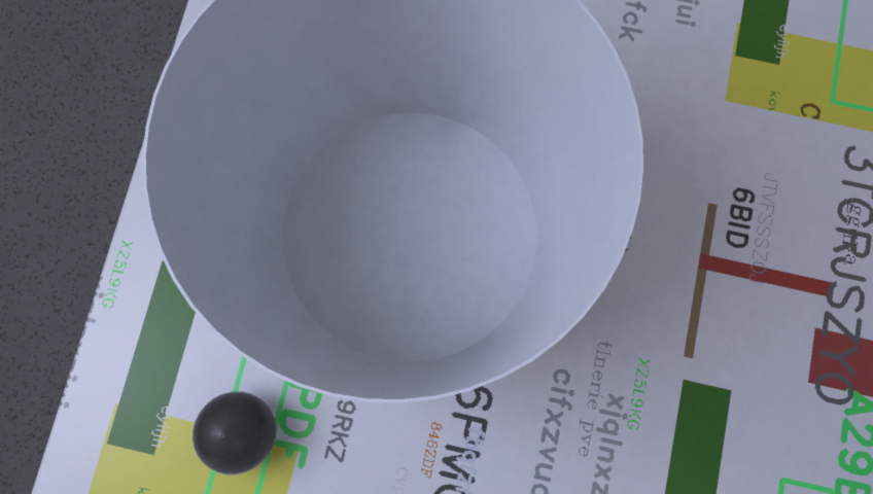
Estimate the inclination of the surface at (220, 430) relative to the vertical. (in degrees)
82
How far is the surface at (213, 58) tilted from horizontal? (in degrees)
89
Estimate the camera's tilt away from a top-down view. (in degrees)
10
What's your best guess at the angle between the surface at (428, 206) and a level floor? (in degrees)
0
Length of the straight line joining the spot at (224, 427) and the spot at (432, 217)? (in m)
0.150
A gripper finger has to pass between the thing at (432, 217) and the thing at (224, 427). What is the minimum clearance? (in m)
0.039
